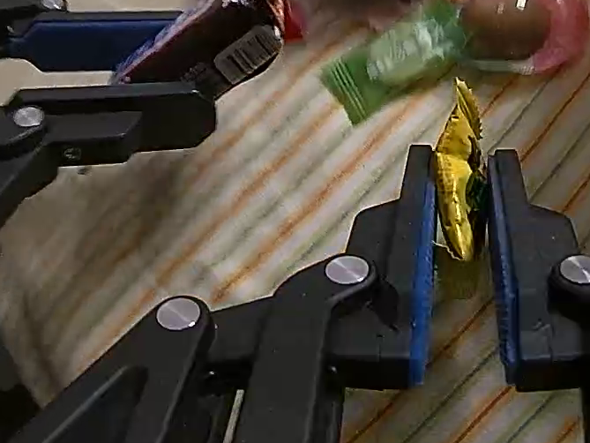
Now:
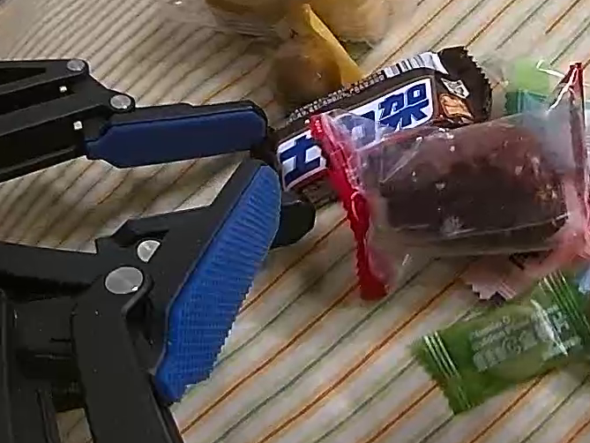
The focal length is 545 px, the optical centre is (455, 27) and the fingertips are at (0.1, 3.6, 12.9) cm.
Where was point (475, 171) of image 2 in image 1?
out of view
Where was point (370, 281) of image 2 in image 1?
[290, 26]
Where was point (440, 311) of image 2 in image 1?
[345, 46]
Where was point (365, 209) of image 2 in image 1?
out of view
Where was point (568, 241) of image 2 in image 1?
out of view
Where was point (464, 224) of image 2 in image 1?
out of view
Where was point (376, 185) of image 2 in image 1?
out of view
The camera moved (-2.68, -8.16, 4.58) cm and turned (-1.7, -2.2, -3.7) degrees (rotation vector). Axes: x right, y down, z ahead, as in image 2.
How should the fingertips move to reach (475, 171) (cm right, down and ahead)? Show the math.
Same point in image 1: out of view, so can't triangulate
Depth by eye ≈ 12.7 cm
Right of the camera = (x − centre x) × depth / focal length = (475 − 455) × 12.7 / 545 = 0.5 cm
Down from the camera = (y − centre y) × depth / focal length = (171 − 27) × 12.7 / 545 = 3.4 cm
Offset = (right, down, depth) − fingertips = (0.5, 3.4, 12.7) − (0.1, 3.6, 12.9) = (0.4, -0.2, -0.2) cm
Would the fingertips close on that exact spot? yes
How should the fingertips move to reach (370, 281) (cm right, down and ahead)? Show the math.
Same point in image 1: (290, 26)
Lens distortion: too large to triangulate
Depth by eye ≈ 14.1 cm
Right of the camera ≈ -2.4 cm
Down from the camera ≈ 7.2 cm
Offset = (right, down, depth) − fingertips = (-2.4, 7.2, 14.1) − (0.1, 3.6, 12.9) = (-2.5, 3.6, 1.2) cm
Would the fingertips close on that exact spot? no
